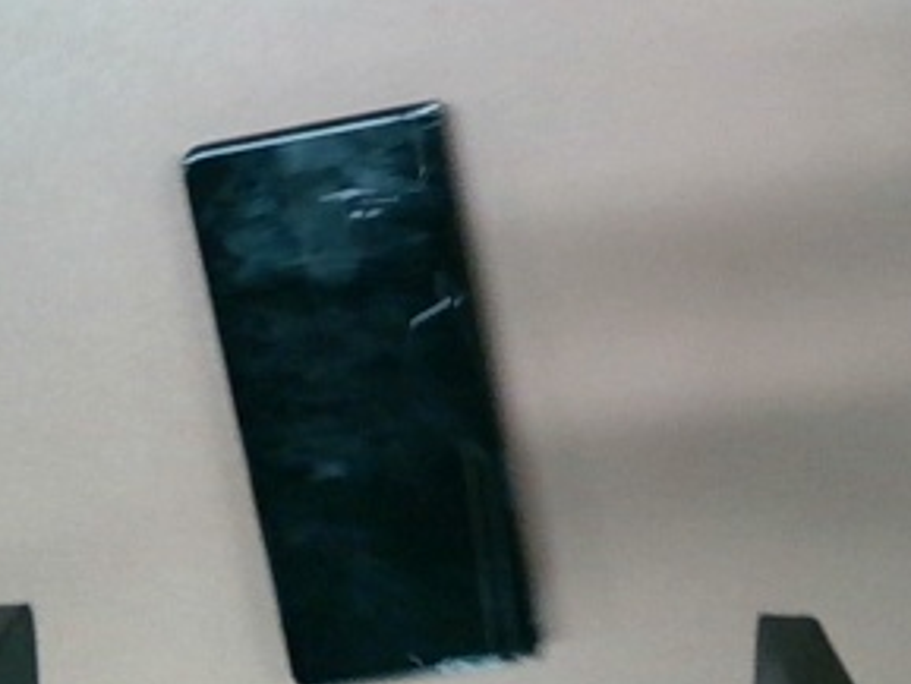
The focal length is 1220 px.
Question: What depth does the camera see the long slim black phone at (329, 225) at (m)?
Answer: The camera is 0.335 meters from the long slim black phone at (329, 225).

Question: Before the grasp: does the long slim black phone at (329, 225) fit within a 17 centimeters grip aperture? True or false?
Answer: true

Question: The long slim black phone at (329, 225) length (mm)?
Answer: My estimate is 159 millimeters.

